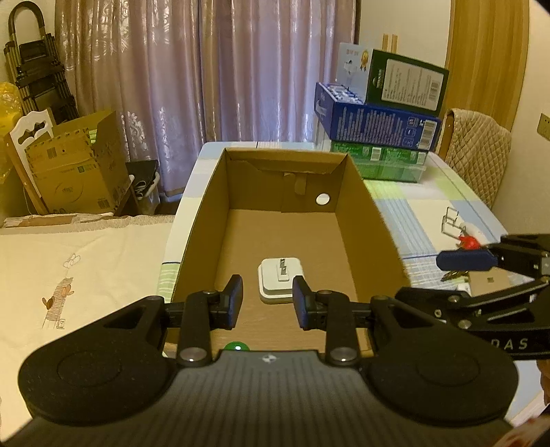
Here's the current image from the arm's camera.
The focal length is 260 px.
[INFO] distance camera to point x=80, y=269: 0.68 m.
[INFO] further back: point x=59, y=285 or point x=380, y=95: Point x=59, y=285.
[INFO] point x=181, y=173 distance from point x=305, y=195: 1.42 m.
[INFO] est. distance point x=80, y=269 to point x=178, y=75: 1.18 m.
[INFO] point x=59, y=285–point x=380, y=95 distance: 1.06 m.
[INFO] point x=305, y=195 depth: 0.47 m.
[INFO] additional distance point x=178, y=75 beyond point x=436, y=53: 0.67 m.
